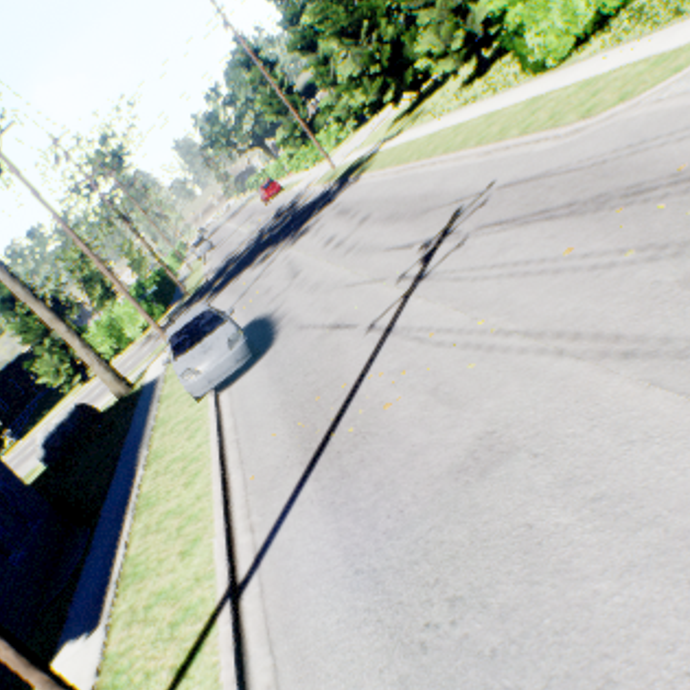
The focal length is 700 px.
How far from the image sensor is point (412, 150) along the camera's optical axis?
89.3 ft

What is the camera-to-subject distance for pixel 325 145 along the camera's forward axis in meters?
64.6

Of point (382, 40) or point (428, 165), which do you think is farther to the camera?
point (382, 40)

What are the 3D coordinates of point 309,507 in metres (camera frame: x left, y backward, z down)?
(0.43, -8.23, 1.97)

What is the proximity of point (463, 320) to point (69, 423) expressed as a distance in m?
20.9

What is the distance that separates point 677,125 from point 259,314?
13403 millimetres

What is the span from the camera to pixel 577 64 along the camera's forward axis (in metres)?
19.0

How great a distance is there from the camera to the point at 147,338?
4148 centimetres

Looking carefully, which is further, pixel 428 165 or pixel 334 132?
pixel 334 132

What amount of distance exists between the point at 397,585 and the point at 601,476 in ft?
6.15

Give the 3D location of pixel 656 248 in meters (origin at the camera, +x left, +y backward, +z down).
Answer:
(-3.28, -7.95, -0.96)

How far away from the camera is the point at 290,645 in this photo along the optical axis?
6.10 metres

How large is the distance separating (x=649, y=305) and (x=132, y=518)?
371 inches

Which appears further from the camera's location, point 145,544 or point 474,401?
point 145,544

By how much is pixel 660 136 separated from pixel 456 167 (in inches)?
351

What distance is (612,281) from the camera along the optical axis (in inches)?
314

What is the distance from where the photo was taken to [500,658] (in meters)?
4.47

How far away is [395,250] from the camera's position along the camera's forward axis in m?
16.3

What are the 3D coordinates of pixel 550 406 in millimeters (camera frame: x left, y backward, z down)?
(-1896, -6670, 612)

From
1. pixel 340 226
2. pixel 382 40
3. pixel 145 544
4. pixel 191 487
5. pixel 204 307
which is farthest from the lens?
pixel 382 40

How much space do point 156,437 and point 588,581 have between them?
13728 millimetres

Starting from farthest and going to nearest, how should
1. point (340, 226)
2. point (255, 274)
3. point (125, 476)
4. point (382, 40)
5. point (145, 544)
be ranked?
point (382, 40), point (255, 274), point (340, 226), point (125, 476), point (145, 544)

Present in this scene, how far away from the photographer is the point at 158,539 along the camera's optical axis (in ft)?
34.3
